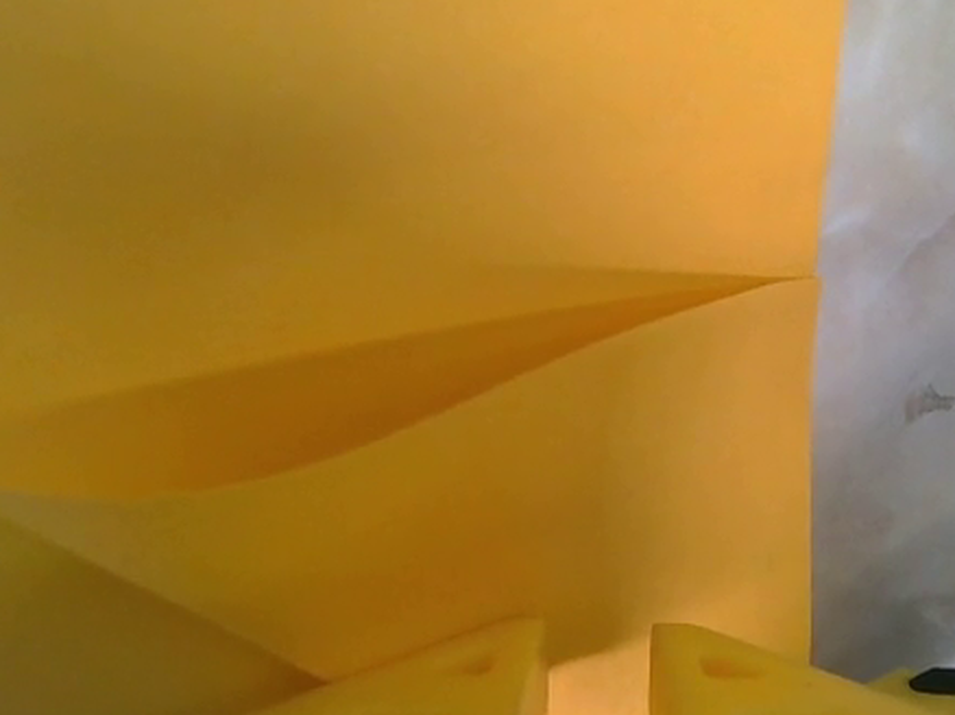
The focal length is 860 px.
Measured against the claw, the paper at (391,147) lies left.
